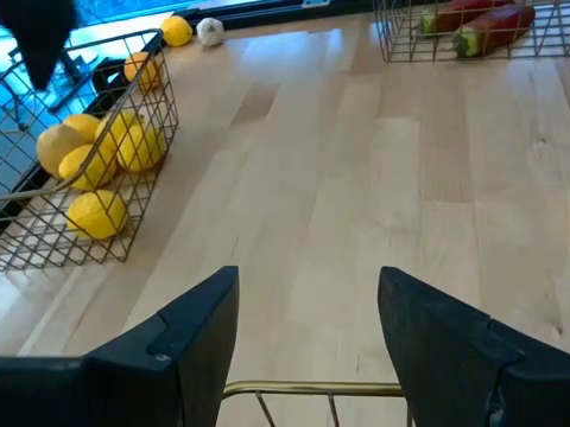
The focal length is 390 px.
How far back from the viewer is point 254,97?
1.777ft

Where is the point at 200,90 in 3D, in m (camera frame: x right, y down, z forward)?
(-0.133, -0.191, 0.590)

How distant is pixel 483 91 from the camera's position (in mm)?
445

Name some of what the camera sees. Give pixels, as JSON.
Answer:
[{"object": "lemon basket", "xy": [106, 155]}]

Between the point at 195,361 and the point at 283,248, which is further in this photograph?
the point at 283,248

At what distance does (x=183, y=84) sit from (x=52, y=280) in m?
0.37

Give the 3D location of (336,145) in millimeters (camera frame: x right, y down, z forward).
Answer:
(57, -77, 436)

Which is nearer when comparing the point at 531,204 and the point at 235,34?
the point at 531,204

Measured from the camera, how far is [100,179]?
1.493 feet

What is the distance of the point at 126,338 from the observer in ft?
0.21

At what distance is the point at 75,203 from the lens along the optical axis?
0.39 meters

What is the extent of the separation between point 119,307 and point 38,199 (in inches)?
9.74

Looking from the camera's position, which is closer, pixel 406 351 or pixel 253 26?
pixel 406 351

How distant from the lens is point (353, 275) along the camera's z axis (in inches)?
12.58

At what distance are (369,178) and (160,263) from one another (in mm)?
223

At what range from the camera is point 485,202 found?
343 millimetres

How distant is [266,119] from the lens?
50.0cm

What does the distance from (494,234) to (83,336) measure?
0.36m
